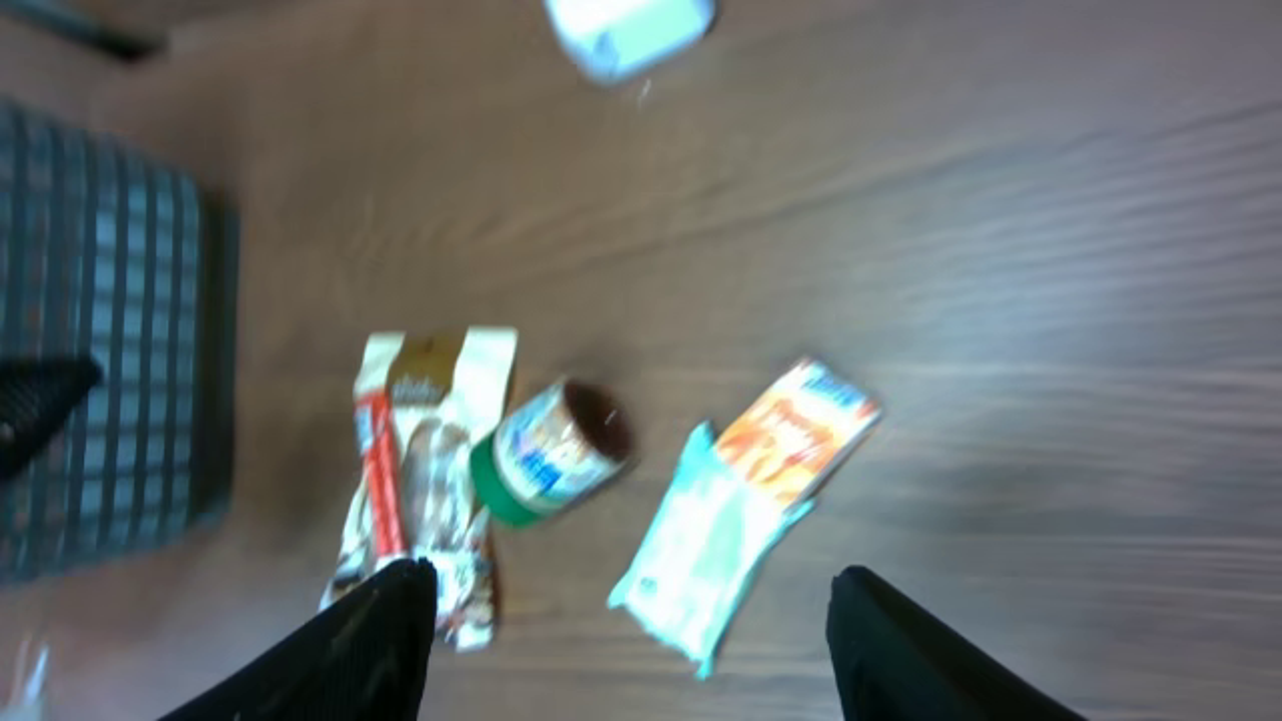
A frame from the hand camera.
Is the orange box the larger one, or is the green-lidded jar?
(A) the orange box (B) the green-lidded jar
(B)
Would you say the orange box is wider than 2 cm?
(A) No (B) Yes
(B)
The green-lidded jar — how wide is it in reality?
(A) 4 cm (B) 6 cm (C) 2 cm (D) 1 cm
(B)
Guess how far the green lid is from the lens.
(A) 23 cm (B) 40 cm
(B)
